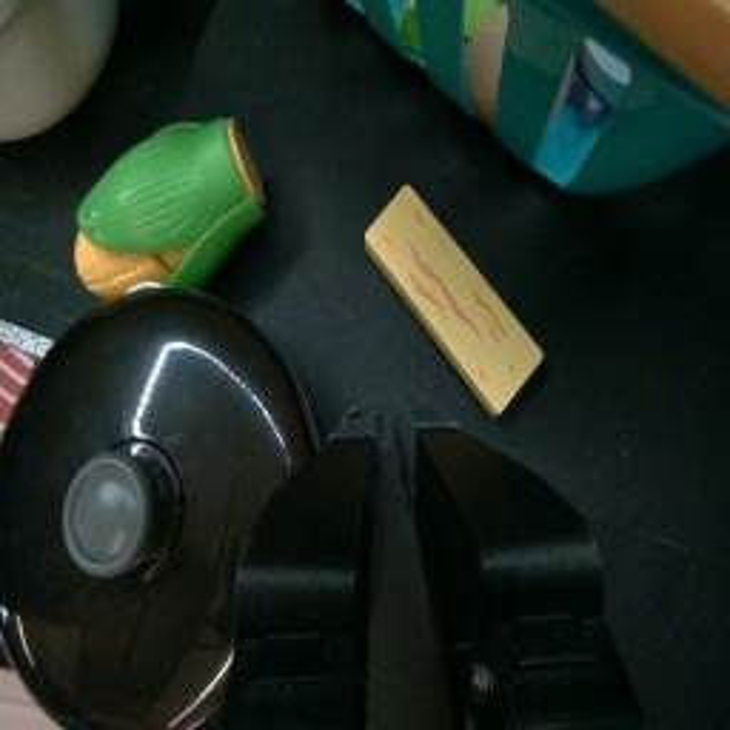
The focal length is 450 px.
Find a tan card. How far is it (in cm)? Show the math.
Location: (451, 295)
Opposite edges: (423, 322), (482, 278)
Span in the image = √((482 - 423)² + (322 - 278)²) = 74 px
Real span ≈ 2.6 cm
Depth = focal length · real span / span in the image = 450 · 2.6 / 74 = 15.8 cm
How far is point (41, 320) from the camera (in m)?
0.192
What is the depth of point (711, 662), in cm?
14.8
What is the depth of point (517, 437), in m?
0.165
